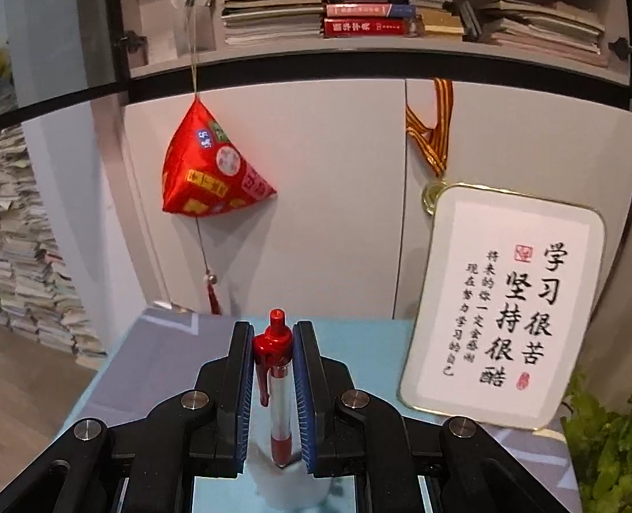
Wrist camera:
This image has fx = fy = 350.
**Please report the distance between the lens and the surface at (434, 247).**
Approx. 338 millimeters

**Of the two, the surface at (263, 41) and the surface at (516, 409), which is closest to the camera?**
The surface at (516, 409)

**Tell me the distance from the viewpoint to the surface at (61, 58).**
Approx. 389 millimeters

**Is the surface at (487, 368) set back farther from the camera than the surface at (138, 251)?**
No

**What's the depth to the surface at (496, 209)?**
Approx. 311 millimeters

